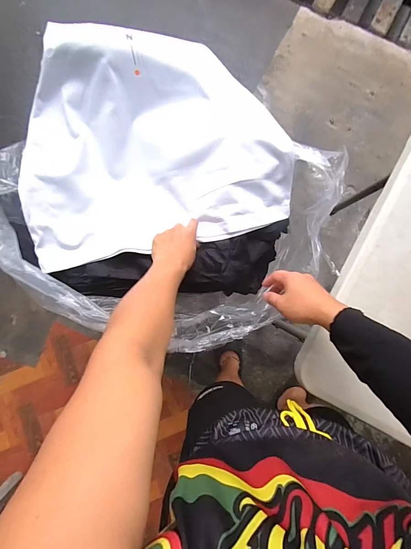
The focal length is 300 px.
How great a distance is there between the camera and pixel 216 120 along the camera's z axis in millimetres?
630

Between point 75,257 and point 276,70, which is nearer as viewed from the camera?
point 75,257

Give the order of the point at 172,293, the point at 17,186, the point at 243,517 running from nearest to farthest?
the point at 243,517
the point at 172,293
the point at 17,186

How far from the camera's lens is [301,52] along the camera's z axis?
138.7 cm

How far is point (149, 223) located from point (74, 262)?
18.0 cm

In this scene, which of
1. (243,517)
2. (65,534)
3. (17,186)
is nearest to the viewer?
(65,534)

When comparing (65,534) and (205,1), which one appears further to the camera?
(205,1)

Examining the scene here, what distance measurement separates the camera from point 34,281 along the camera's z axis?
20.66 inches

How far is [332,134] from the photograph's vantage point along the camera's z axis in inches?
53.14

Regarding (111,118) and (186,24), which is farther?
(186,24)

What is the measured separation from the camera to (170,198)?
0.671 meters

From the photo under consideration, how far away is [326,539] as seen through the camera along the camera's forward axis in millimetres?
206

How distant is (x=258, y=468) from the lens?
12.24 inches

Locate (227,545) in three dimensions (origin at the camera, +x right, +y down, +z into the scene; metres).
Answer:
(0.013, 0.162, 0.180)

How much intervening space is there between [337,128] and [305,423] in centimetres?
131.9

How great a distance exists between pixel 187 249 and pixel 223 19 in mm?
1427

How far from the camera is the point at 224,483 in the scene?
260mm

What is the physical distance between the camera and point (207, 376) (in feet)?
4.445

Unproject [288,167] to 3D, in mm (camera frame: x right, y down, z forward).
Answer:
(171, -220, 619)

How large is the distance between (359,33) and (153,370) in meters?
1.773

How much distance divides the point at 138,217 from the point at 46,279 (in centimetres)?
23.1

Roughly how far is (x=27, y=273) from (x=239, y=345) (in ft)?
3.145

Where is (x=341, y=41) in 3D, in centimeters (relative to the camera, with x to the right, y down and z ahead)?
(63.1, -108.1, 139.6)
